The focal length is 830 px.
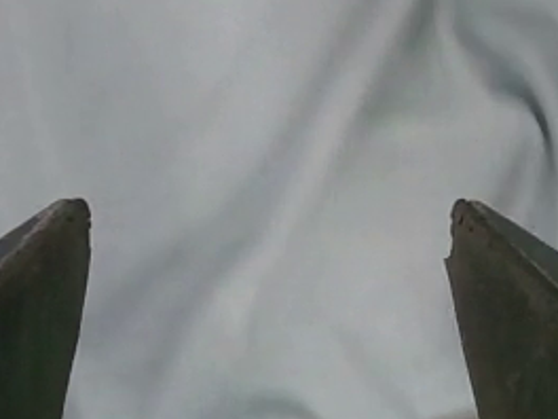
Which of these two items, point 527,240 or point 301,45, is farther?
point 301,45

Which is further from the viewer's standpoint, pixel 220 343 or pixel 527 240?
pixel 220 343

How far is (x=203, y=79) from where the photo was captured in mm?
434

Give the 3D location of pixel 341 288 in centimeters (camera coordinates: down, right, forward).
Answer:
(4.0, 3.2, 43.5)

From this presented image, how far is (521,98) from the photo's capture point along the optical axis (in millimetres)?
392

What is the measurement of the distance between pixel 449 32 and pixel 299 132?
0.090 metres

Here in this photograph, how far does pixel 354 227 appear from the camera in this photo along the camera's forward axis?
42.7cm

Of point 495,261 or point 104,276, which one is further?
point 104,276

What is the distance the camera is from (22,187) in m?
0.477

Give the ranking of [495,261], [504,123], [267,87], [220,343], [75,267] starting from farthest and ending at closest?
[220,343]
[267,87]
[504,123]
[75,267]
[495,261]

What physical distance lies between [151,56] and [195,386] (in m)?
0.183

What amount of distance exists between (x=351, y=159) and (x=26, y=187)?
0.191 metres

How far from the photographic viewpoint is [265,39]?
420 millimetres

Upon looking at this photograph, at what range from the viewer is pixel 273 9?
1.365 ft

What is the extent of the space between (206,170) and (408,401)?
15.8cm

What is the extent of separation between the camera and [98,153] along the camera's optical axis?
459 millimetres

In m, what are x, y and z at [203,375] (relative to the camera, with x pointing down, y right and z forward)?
(0.090, -0.041, 0.467)

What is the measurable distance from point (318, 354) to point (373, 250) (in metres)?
0.064

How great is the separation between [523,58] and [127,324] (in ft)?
0.843

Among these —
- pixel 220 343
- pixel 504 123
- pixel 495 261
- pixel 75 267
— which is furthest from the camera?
pixel 220 343

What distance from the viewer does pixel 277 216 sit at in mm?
437

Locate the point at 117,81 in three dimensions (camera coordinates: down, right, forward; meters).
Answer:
(-0.070, -0.088, 0.448)

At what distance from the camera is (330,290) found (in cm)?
43.7
